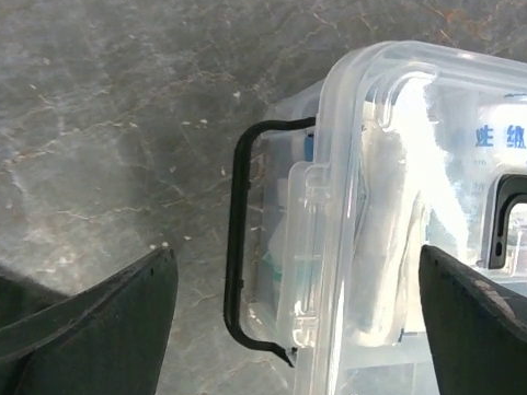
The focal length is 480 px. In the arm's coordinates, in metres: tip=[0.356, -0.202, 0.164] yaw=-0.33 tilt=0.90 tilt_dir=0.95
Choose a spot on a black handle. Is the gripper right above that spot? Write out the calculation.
Black handle: at (522, 188)
Where the gripper would land: (216, 221)
Offset right in the picture ≈ 0.105 m
Offset up in the picture ≈ 0.020 m
Picture right, in the arm's axes = (cos(yaw), sin(yaw)) = (cos(-0.33), sin(-0.33)) = (0.946, -0.324)
Picture up, in the arm's axes = (-sin(yaw), cos(yaw)) = (0.324, 0.946)
Move = offset right · picture right + offset up · picture up = 0.105 · (0.946, -0.324) + 0.020 · (0.324, 0.946) = (0.106, -0.015) m
Goal = tip + move = (0.356, -0.202) + (0.106, -0.015) = (0.462, -0.217) m
Length of the move = √(0.106² + (-0.015)²) = 0.107 m
Lined up (within 0.02 m)? 0.107 ≥ 0.02, so no
